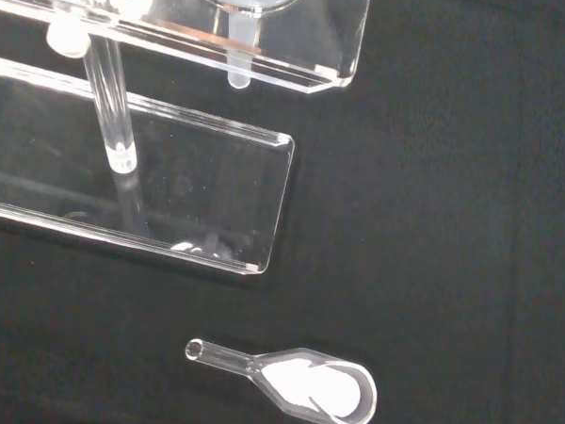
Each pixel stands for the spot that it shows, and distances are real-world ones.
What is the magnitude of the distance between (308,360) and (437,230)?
0.12 metres

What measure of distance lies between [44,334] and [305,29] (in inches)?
8.77

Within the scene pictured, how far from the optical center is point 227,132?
1.230 feet

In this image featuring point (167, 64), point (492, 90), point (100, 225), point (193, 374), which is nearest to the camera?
point (193, 374)

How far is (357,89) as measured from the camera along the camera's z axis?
0.41 m

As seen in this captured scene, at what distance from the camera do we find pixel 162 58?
38.7 cm

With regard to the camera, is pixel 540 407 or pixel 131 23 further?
pixel 540 407

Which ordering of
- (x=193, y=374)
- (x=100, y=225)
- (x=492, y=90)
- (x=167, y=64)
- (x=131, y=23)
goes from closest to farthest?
(x=131, y=23)
(x=193, y=374)
(x=100, y=225)
(x=167, y=64)
(x=492, y=90)

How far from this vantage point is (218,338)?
326mm

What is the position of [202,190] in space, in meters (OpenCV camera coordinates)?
(-0.049, -0.013, 0.356)

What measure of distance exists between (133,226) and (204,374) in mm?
96

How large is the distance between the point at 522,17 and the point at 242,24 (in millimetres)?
357

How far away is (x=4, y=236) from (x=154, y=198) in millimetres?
85

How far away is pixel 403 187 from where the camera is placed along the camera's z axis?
38.3 cm

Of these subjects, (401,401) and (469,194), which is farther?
(469,194)

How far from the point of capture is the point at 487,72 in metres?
0.43

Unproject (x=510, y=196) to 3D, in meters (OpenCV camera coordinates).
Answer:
(0.155, -0.011, 0.395)

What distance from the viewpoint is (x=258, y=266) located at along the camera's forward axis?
34.4 centimetres

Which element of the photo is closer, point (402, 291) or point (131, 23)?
point (131, 23)

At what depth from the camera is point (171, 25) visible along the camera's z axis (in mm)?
176

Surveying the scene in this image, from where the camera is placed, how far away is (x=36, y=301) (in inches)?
12.42

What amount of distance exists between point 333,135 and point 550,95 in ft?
0.57

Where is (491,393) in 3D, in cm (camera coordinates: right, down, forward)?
(12.2, 10.7, 34.1)
